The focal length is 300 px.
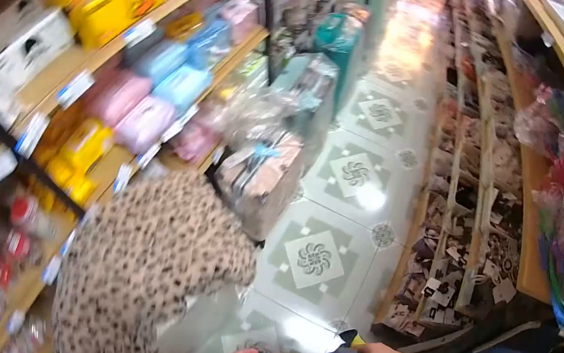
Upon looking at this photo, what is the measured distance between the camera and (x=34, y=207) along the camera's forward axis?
0.50 meters

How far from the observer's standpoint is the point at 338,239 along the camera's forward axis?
1.51m

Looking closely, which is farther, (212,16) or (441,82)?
(441,82)

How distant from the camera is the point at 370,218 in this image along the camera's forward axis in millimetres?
1566

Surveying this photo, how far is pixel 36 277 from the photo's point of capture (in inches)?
21.00

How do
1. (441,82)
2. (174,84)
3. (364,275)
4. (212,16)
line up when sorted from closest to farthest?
1. (174,84)
2. (212,16)
3. (364,275)
4. (441,82)

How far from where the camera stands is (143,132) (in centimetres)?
72.0

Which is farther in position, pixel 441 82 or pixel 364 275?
pixel 441 82

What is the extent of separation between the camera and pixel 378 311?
1.29 m

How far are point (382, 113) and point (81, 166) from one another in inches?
71.20

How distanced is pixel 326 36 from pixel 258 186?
37.58 inches

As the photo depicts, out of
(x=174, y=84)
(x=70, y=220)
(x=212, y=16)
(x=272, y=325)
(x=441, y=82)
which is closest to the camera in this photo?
(x=70, y=220)

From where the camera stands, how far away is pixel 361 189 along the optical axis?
1630mm

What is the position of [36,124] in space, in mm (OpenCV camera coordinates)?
(-443, -88, 393)

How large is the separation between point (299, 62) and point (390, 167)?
0.82 meters

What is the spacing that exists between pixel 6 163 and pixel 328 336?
4.581 ft

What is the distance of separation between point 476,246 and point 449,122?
41.45 inches

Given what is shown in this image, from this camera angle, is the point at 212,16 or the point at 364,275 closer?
the point at 212,16

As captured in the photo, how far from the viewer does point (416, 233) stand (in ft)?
4.71

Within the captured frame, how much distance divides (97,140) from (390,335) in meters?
1.41

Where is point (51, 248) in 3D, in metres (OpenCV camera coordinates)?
(-0.584, 0.204, 0.576)

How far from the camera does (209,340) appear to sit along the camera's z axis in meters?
1.19

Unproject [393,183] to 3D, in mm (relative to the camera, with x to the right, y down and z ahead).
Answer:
(655, 51, 1651)
